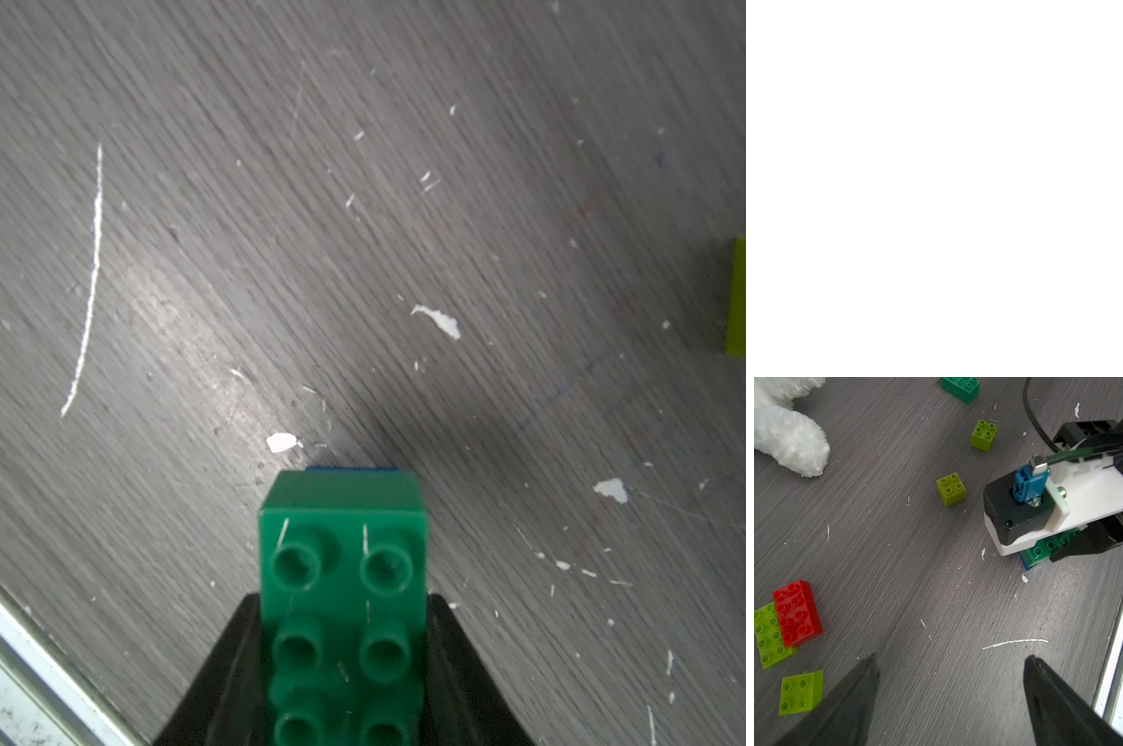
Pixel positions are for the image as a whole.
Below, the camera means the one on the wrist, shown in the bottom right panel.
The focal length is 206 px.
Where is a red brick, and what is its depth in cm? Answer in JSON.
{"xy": [797, 613], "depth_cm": 22.8}
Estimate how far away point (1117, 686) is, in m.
0.228
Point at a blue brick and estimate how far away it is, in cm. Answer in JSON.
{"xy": [1028, 565], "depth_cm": 22.7}
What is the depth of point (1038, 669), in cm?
8.1
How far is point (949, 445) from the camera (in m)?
0.331
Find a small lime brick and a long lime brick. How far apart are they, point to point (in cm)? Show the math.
Small lime brick: pixel (950, 489), depth ≈ 27.8 cm
Long lime brick: pixel (766, 642), depth ≈ 22.5 cm
Gap in the image plane ≈ 26.7 cm
Depth gap = 27.8 - 22.5 = 5.3 cm
Distance = √(gap in the image plane² + depth gap²) = √(26.7² + 5.3²) = 27.2 cm
